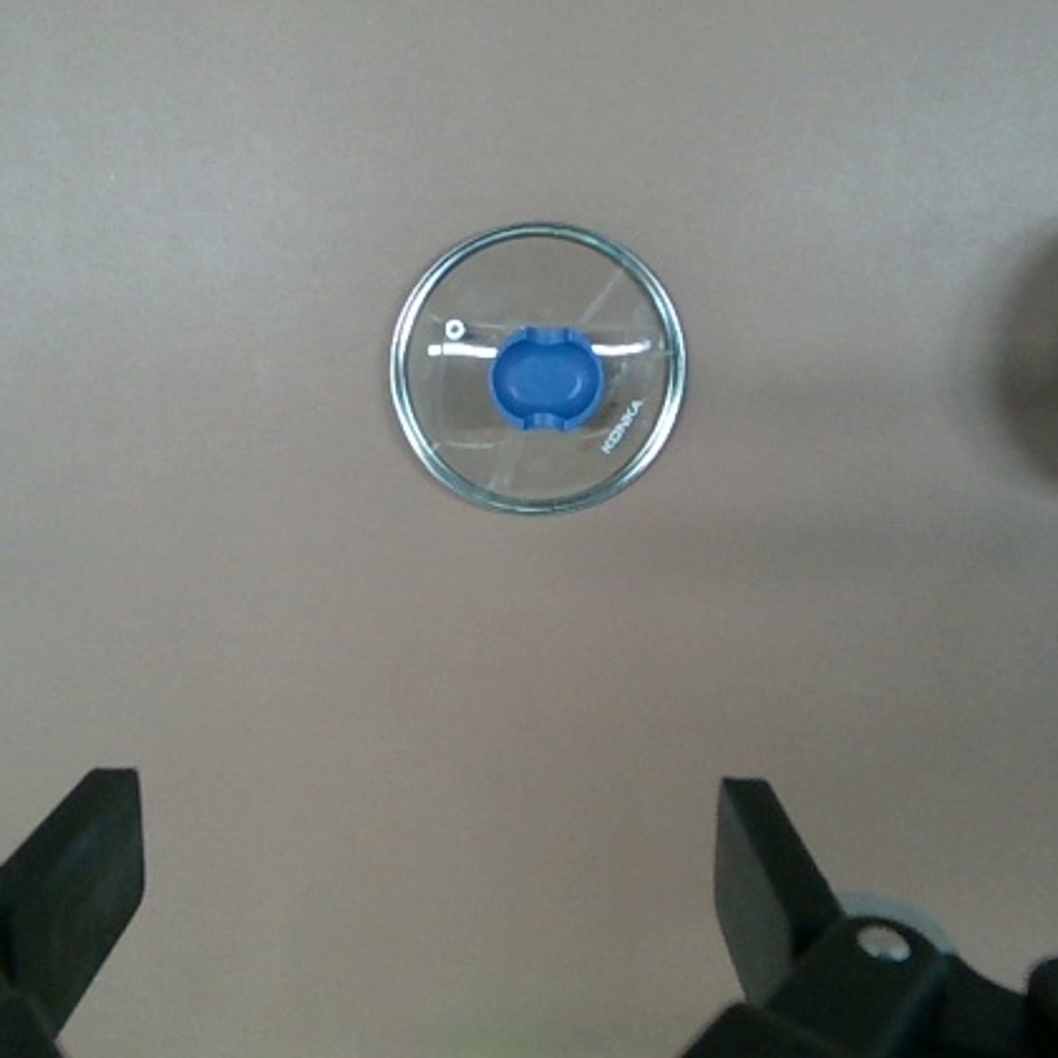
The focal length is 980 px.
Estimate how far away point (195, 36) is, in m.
0.54
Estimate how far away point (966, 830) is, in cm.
63.3
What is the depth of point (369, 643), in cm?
60.5
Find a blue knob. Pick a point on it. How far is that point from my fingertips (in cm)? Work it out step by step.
Where the fingertips would meet: at (430, 833), depth ≈ 16.4 cm
Blue knob: at (547, 379), depth ≈ 52.7 cm
Ahead = object depth - fingertip depth = 52.7 - 16.4 = 36.3 cm
Right of the fingertips ≈ 4.1 cm
Down from the fingertips ≈ -10.8 cm
Straight-line distance = sqrt(ahead^2 + right^2 + down^2) = sqrt(36.3^2 + 4.1^2 + (-10.8)^2) = 38.1 cm
